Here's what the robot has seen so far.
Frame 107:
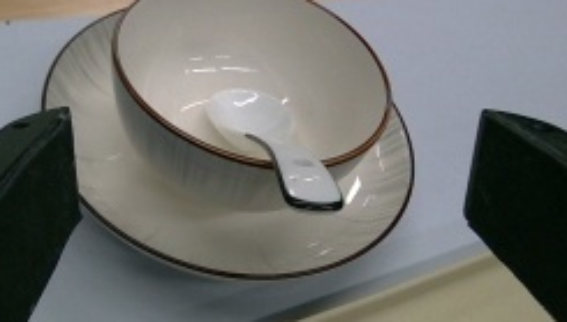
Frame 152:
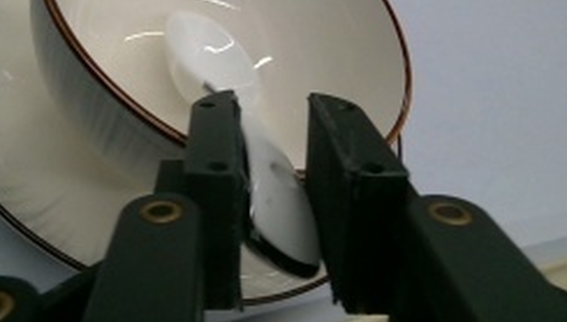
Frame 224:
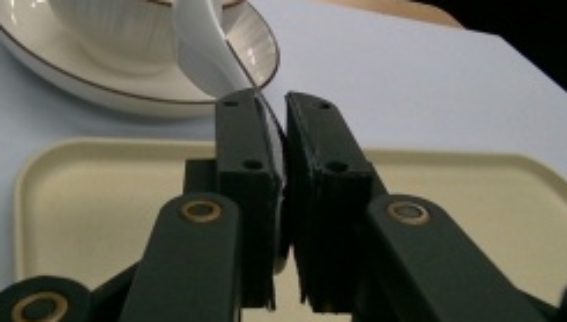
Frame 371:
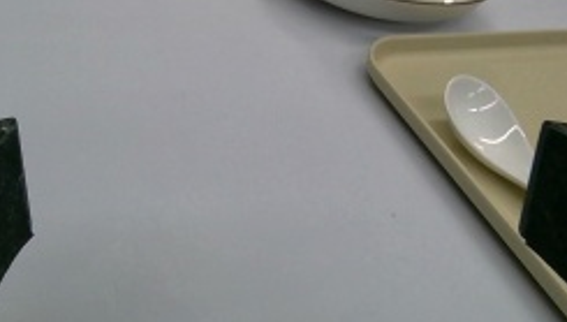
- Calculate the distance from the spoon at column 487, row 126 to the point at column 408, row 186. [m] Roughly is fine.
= 0.06
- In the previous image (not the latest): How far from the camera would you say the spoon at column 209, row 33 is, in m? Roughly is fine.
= 0.15
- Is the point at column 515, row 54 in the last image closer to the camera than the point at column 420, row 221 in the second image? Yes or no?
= no
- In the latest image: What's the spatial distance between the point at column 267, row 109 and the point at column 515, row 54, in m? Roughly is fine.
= 0.20
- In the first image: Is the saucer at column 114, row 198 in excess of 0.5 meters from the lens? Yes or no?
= no
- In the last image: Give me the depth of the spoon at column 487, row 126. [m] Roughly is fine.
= 0.27
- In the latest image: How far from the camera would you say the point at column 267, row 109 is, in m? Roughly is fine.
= 0.27
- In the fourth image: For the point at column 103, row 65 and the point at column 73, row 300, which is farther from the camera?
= point at column 103, row 65
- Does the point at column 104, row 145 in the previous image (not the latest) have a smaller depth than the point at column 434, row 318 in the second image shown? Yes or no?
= no
